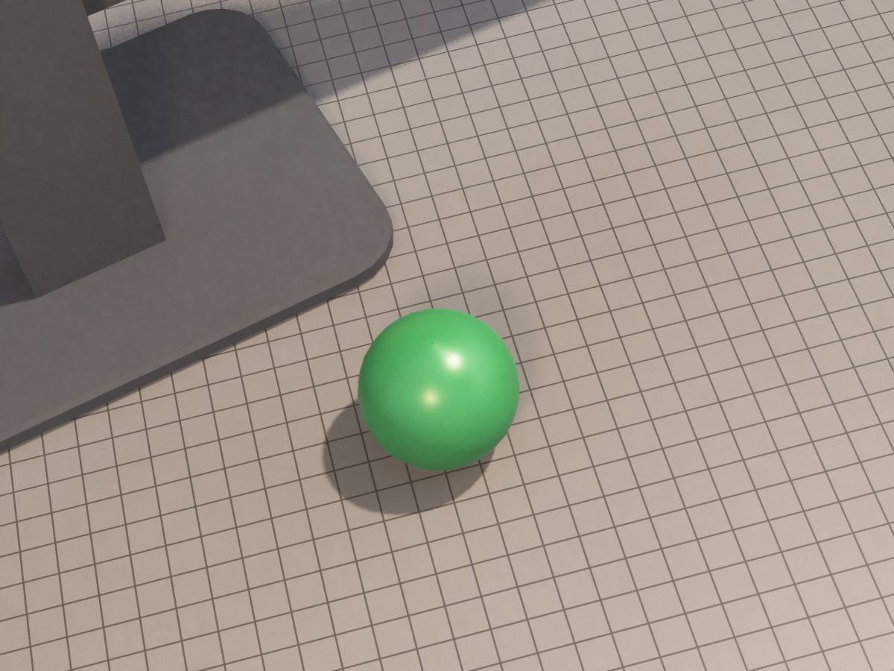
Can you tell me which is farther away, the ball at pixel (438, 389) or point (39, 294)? point (39, 294)
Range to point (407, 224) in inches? 27.3
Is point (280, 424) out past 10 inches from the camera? Yes
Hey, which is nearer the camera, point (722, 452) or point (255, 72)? point (722, 452)
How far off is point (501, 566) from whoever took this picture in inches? 23.6
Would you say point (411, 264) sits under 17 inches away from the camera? No
